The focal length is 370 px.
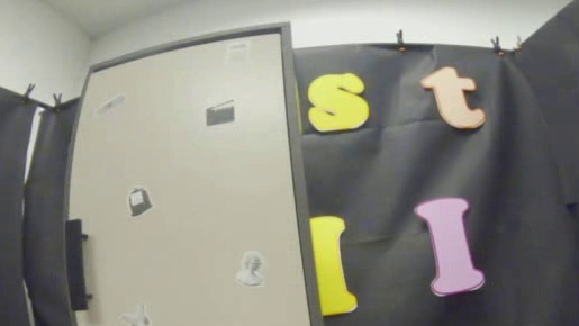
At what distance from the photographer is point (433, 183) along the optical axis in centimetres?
87.0

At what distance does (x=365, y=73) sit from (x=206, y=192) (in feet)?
2.572

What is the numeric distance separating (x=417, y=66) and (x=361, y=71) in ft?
0.573

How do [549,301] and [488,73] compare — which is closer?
[549,301]

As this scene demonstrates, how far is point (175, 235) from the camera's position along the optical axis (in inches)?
16.56

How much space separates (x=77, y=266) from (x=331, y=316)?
57.5 centimetres

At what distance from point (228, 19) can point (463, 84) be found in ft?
3.202

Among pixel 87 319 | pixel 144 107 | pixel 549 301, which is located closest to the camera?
pixel 87 319

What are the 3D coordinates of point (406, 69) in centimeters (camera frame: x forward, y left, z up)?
(106.0, -33.9, 34.9)

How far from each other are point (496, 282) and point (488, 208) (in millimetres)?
216

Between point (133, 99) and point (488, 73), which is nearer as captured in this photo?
point (133, 99)

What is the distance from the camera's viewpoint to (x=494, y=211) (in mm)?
808

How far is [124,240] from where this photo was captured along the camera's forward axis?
1.411ft

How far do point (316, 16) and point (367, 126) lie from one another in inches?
25.69

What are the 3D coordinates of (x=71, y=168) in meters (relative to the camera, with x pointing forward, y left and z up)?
(0.485, 0.330, 0.019)

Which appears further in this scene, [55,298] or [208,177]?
[55,298]

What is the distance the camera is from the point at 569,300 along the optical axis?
0.652 meters

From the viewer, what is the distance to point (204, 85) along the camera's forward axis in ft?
1.682

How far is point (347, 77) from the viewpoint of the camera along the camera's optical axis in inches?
41.58

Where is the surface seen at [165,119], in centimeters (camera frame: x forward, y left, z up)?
(49.2, 17.2, 7.8)

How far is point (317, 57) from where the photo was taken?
1115 millimetres

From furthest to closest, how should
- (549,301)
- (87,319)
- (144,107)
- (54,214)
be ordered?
(54,214) > (549,301) > (144,107) > (87,319)

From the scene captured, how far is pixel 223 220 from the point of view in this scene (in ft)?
1.380
